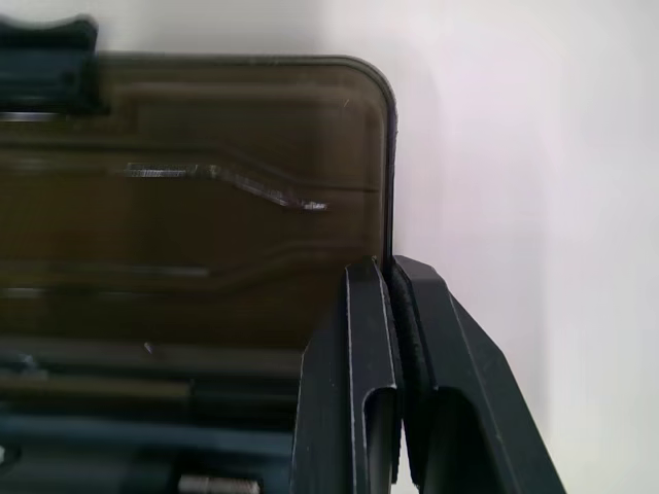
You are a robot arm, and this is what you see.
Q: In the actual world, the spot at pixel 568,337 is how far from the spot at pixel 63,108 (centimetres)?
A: 15.0 centimetres
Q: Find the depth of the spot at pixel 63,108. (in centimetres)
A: 10.6 centimetres
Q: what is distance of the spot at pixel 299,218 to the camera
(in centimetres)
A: 10.2 centimetres
